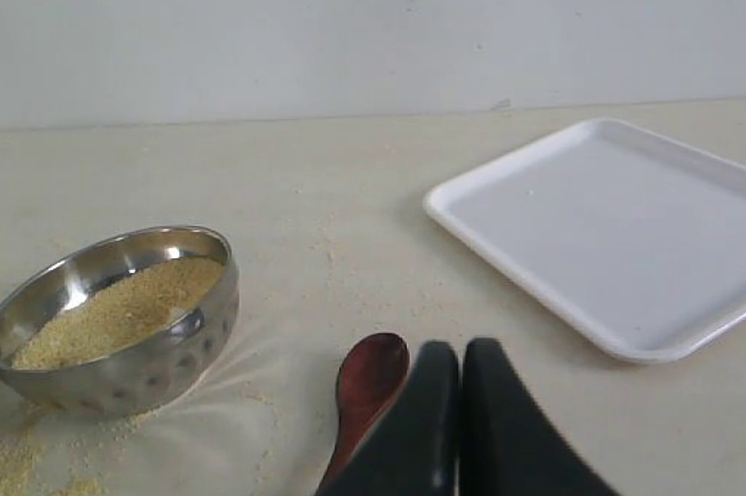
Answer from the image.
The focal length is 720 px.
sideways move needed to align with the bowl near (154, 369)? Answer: 6.3 inches to the left.
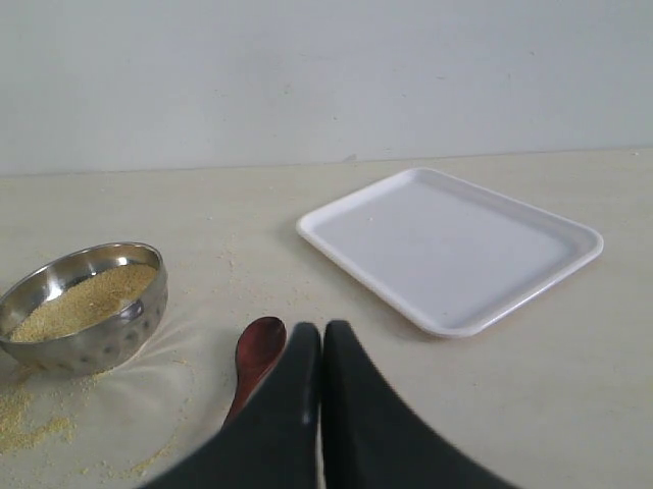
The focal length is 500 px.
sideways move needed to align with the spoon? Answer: 1.8 inches to the left.
